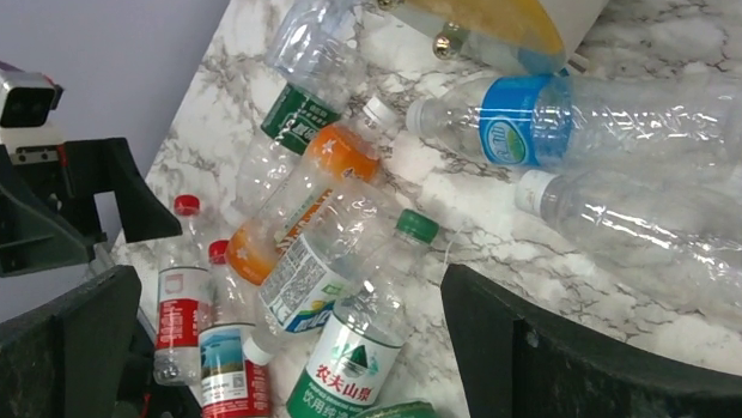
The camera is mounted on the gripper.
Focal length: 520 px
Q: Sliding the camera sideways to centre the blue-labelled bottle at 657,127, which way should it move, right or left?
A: right
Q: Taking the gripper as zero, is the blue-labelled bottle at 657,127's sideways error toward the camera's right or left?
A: right
